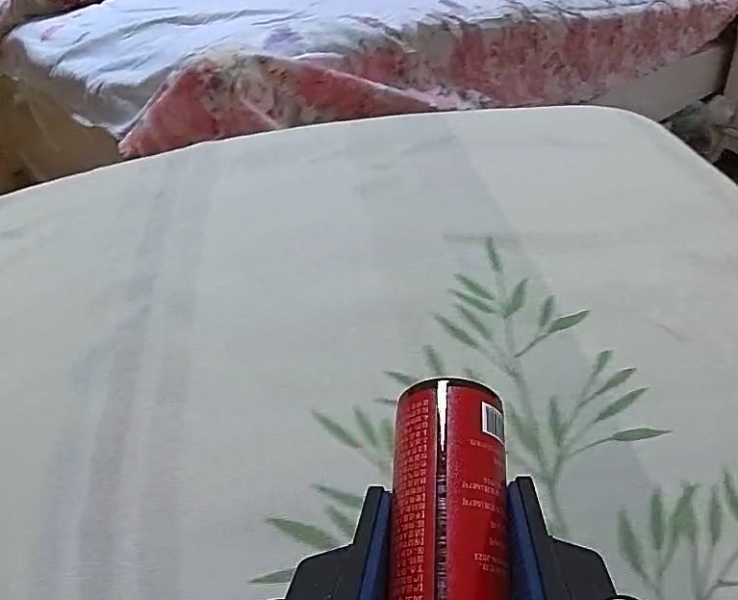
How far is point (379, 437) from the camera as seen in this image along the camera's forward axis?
0.174 meters

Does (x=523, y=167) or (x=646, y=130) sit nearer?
(x=523, y=167)

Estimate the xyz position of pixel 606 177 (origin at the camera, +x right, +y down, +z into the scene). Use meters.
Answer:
(0.124, -0.067, 0.291)

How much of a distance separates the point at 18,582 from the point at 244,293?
0.452 ft

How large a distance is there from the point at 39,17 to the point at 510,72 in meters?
0.994

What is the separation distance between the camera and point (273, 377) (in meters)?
0.197

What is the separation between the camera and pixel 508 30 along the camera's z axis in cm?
75.3

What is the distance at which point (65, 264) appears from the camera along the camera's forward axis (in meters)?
0.261

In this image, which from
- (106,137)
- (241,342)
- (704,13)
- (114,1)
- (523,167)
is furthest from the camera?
(704,13)

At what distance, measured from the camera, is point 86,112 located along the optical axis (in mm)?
694

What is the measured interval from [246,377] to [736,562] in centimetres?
16.5

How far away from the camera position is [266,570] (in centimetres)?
14.2

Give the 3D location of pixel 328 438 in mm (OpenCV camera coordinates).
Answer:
(-13, 42, 175)

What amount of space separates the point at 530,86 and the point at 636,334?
74.5 centimetres

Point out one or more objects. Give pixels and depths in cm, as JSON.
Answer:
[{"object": "red bottle", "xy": [446, 509], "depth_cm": 9.8}, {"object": "cream floral bedspread", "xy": [102, 337], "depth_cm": 21.9}]

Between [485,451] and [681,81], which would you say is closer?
[485,451]

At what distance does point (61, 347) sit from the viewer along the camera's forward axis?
0.216 meters

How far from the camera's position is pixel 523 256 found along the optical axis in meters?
0.240
